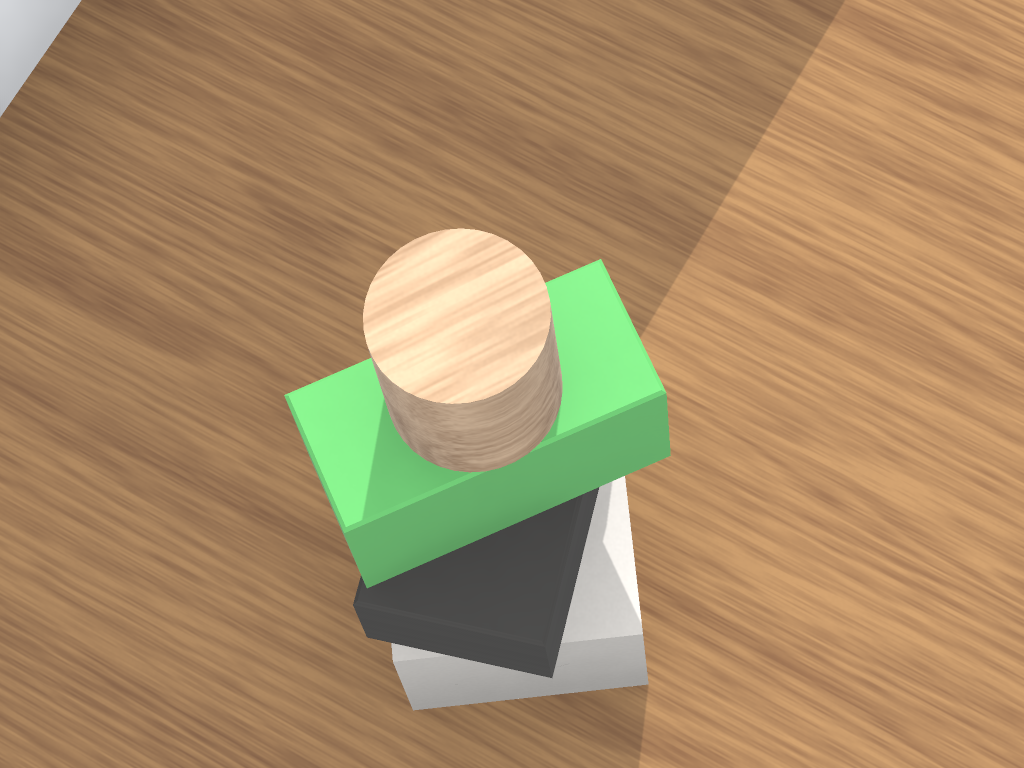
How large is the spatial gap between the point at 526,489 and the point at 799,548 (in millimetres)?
94

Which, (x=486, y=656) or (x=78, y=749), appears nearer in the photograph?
(x=486, y=656)

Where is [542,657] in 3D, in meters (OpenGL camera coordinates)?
(0.006, -0.051, -0.551)

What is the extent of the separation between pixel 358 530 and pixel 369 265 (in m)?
0.131

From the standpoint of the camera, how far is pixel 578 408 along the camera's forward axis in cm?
52.1

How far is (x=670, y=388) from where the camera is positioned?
0.624 m

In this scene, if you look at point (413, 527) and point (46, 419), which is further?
point (46, 419)

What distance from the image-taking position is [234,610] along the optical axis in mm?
613

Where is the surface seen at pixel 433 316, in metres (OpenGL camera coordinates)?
(-0.013, 0.011, -0.491)

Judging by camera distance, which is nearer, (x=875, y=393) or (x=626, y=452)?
(x=626, y=452)

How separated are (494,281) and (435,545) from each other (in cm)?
6.9

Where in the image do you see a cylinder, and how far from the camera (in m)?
(464,349), 0.489 m

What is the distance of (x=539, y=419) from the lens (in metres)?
0.510

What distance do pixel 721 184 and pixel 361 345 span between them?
85 mm

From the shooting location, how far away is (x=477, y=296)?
0.492 meters

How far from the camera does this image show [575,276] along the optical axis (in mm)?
530

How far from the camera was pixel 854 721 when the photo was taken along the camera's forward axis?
0.596m

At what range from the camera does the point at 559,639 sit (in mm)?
563
